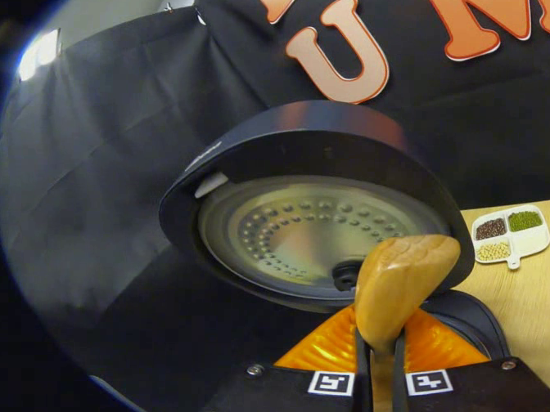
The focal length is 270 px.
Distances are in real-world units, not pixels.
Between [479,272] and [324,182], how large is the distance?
434 mm

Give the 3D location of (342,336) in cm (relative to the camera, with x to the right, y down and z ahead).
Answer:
(2.3, 6.5, 9.8)

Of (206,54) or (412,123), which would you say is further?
(206,54)

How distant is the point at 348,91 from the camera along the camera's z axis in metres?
0.636

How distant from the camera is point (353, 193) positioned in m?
0.143

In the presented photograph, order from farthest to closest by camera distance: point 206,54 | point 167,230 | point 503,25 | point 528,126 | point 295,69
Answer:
point 206,54, point 295,69, point 528,126, point 503,25, point 167,230

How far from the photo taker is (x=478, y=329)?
17.0 cm

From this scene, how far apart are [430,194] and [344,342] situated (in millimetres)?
95

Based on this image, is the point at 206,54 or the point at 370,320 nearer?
the point at 370,320

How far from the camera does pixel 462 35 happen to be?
0.300 m

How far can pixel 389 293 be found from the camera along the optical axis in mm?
82

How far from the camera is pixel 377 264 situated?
82mm

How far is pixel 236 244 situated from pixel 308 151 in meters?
0.126

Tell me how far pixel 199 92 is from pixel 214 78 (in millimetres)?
105

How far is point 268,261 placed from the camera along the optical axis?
233 mm

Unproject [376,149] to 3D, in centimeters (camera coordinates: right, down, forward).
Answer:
(4.4, -2.9, 10.8)

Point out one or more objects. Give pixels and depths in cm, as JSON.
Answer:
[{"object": "spoon", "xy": [403, 285], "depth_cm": 7.8}]

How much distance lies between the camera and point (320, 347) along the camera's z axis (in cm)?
9.3
